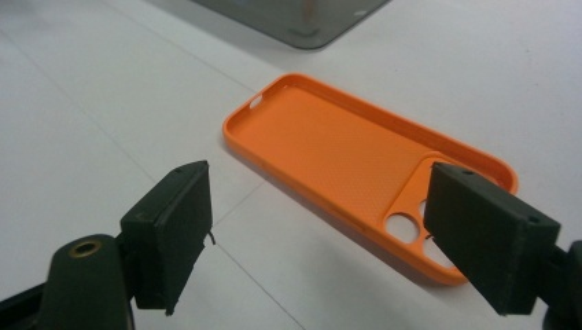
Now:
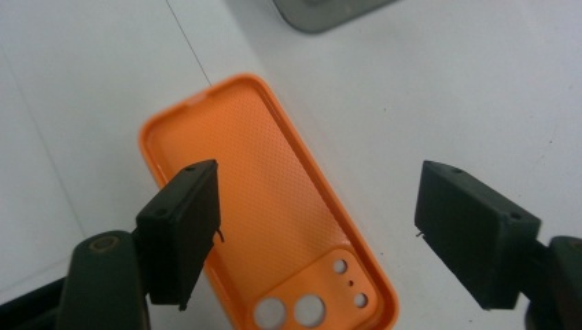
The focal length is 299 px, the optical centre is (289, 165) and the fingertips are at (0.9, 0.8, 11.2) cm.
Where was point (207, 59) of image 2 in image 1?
[245, 79]
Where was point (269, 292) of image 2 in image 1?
[389, 210]
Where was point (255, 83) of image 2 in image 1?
[299, 78]
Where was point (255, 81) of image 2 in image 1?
[299, 76]
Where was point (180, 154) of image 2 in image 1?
[262, 140]
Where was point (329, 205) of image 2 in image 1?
[403, 133]
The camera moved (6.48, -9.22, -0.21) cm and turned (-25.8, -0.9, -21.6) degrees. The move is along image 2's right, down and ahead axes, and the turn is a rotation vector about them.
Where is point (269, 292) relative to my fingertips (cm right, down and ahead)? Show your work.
Match in image 1: (389, 210)
Lens distortion: small
Corrected for the turn = (389, 210) rotated by (25.8, 0.9, 21.6) degrees = (397, 112)
Parallax in y = 112 − 292 = -180 px
Pixels from centre = 112 − 165 = -53 px
Depth = (focal length × move down − pixels from centre × move ahead) / parallax = (299 × (-9.22) − (-53) × (-0.21)) / (-180) = (-2756.78 − 11.13) / (-180) = -2767.91 / (-180) = 15.4 cm
Right of the camera = (x − centre x) × depth / focal length = (269 − 289) × 15.4 / 299 = -1.0 cm
Down from the camera = (y − centre y) × depth / focal length = (292 − 165) × 15.4 / 299 = 6.5 cm
From the fingertips = (right, down, depth) − fingertips = (-1.0, 6.5, 15.4) − (0.9, 0.8, 11.2) = (-1.9, 5.7, 4.2) cm
Between the fingers? no
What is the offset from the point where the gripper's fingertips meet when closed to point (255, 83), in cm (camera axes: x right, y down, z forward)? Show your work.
Match in image 1: (299, 78)
Lens distortion: small
Corrected for the turn = (299, 78) rotated by (25.8, 0.9, 21.6) degrees = (378, -85)
Parallax in y = -85 − 83 = -168 px
Pixels from centre = -85 − 165 = -250 px
Depth = (focal length × move down − pixels from centre × move ahead) / parallax = (299 × (-9.22) − (-250) × (-0.21)) / (-168) = (-2756.78 − 52.5) / (-168) = -2809.28 / (-168) = 16.7 cm
Right of the camera = (x − centre x) × depth / focal length = (255 − 289) × 16.7 / 299 = -1.9 cm
Down from the camera = (y − centre y) × depth / focal length = (83 − 165) × 16.7 / 299 = -4.6 cm
From the fingertips = (right, down, depth) − fingertips = (-1.9, -4.6, 16.7) − (0.9, 0.8, 11.2) = (-2.8, -5.4, 5.5) cm
Between the fingers? no
